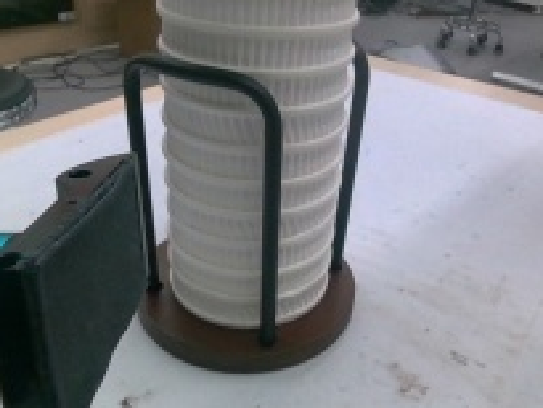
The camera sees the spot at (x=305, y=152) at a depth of 22.1cm.
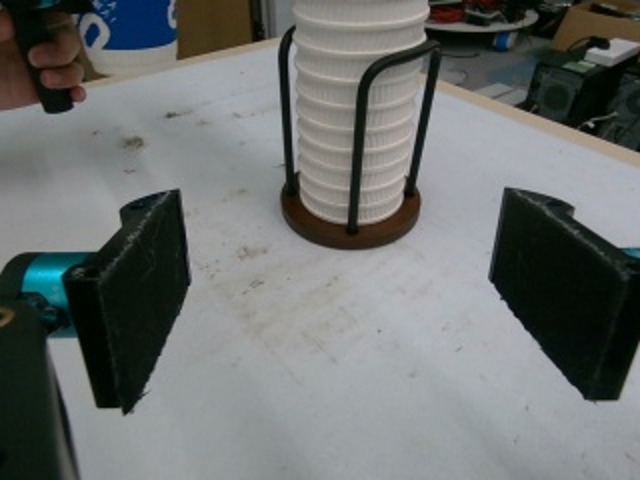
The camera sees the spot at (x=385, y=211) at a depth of 30.6cm.
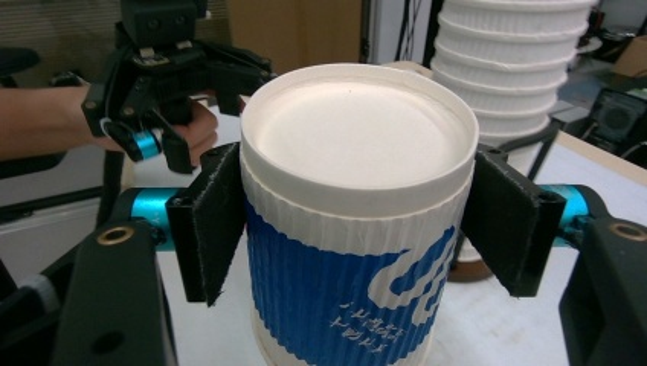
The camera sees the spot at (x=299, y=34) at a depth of 186.1cm.
